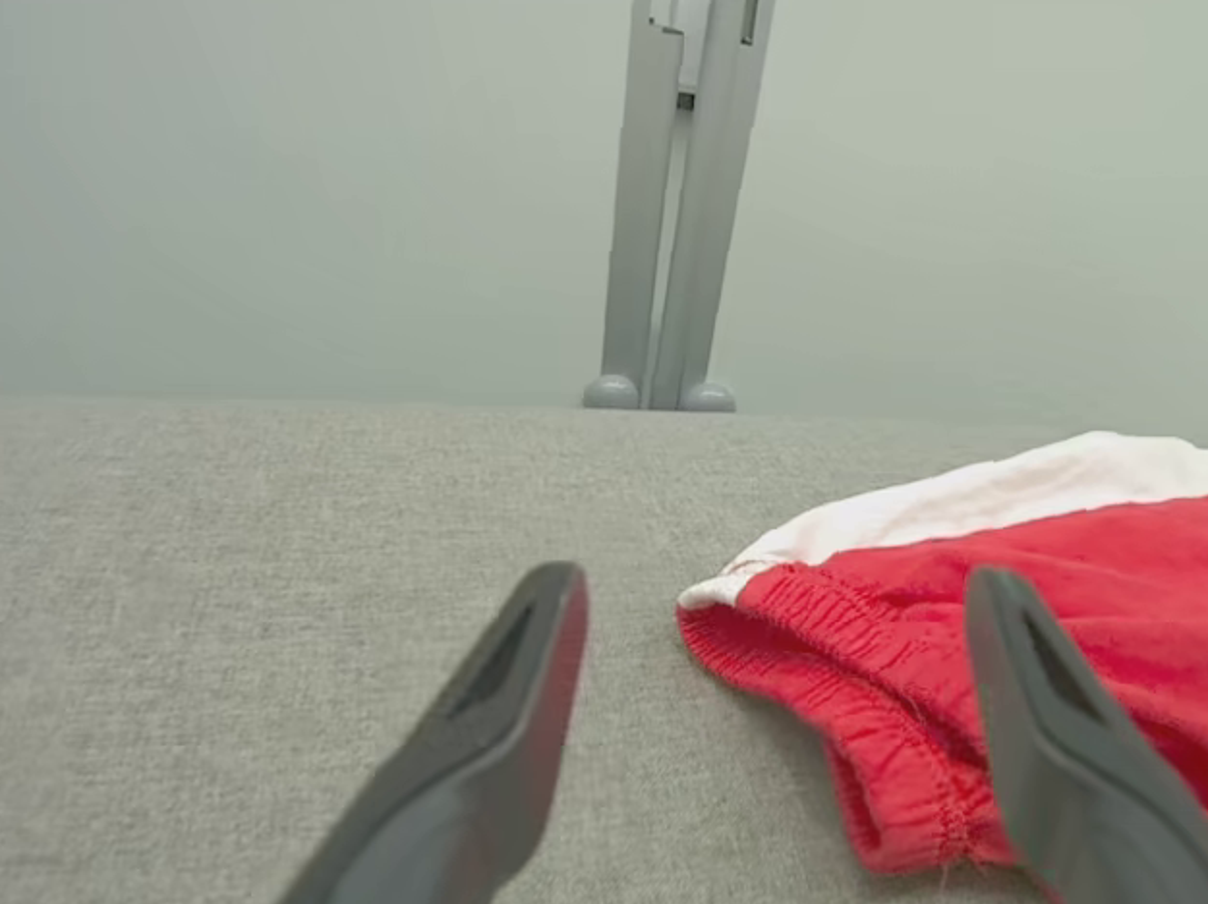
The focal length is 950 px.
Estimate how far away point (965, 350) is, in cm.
73.6
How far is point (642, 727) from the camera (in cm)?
22.2
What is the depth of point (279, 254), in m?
0.575
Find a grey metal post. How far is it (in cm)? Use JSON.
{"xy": [708, 153], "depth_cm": 60.1}
